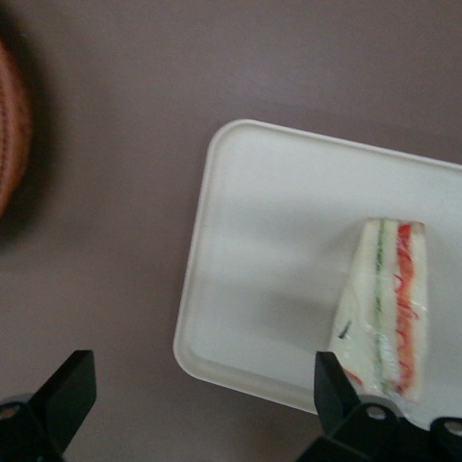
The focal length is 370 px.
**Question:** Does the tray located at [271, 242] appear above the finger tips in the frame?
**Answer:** Yes.

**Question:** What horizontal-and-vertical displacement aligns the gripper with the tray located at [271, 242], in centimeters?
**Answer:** 4.7 cm right and 1.6 cm up to line up with the tray located at [271, 242].

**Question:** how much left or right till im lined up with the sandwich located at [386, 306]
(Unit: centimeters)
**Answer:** About 12.6 cm right, I think.

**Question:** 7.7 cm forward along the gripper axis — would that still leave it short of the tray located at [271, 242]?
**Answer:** Yes.

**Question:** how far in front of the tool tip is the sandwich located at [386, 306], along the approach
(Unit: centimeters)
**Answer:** 11.4 cm more.

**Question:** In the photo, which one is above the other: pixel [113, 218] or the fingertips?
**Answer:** Pixel [113, 218] appears above the fingertips in the photo.

